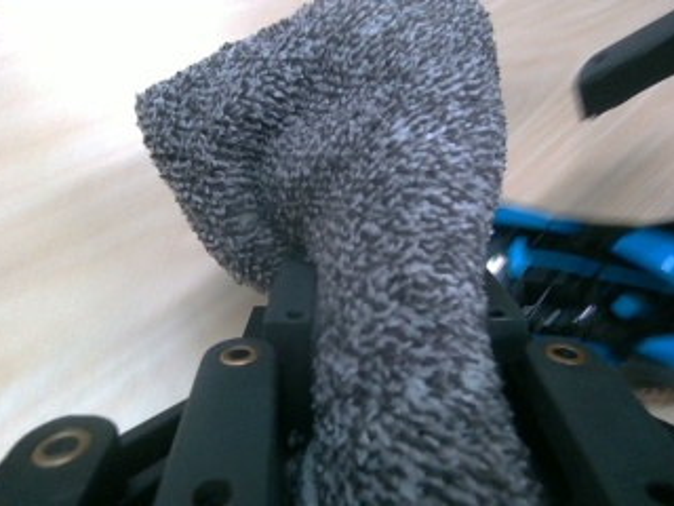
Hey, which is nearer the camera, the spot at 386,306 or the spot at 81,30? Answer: spot at 386,306
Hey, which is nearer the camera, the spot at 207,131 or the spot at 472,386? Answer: spot at 472,386
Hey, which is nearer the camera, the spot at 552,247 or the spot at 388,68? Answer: spot at 388,68
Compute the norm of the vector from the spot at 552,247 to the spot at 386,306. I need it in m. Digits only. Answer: 0.112
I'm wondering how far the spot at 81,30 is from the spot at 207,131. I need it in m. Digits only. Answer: 0.175
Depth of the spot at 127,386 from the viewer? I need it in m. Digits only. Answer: 0.143
